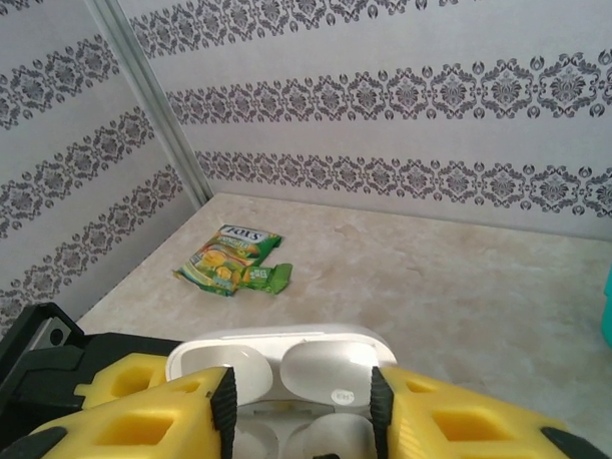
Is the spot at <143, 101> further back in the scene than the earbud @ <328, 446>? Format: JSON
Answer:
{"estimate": true}
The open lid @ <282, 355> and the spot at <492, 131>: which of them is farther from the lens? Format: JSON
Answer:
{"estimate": "spot at <492, 131>"}
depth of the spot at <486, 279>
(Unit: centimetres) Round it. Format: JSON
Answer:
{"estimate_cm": 51}
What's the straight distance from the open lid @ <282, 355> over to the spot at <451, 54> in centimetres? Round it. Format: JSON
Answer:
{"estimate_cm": 47}
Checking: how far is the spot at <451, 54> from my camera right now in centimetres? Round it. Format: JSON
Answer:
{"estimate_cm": 47}
